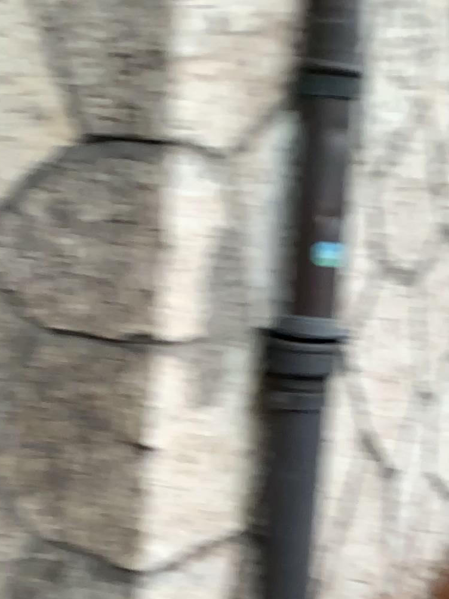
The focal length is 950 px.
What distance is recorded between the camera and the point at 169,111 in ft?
4.78

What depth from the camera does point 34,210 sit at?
1621 millimetres

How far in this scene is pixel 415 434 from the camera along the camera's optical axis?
2.36 metres

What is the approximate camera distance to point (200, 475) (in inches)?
61.5

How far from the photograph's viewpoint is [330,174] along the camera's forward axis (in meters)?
1.65

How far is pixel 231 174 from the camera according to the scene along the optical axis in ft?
4.90

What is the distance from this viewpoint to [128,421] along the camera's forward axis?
1543 millimetres

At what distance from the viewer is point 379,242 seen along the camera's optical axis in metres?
1.97

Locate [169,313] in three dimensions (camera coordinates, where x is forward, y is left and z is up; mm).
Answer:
(1489, 88, -22)

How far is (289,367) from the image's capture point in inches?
68.8
